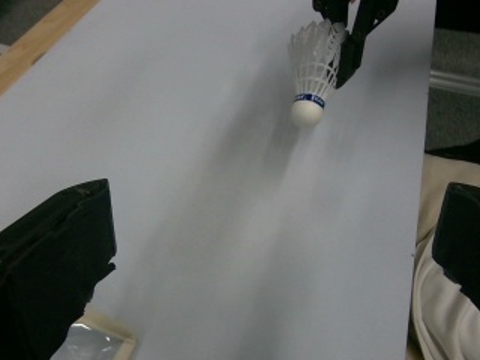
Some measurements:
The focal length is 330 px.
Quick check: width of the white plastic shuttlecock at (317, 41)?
3.5 cm wide.

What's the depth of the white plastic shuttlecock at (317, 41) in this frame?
26.0 cm or so.

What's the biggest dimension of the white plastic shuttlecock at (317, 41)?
I make the white plastic shuttlecock at (317, 41) about 8.5 cm.

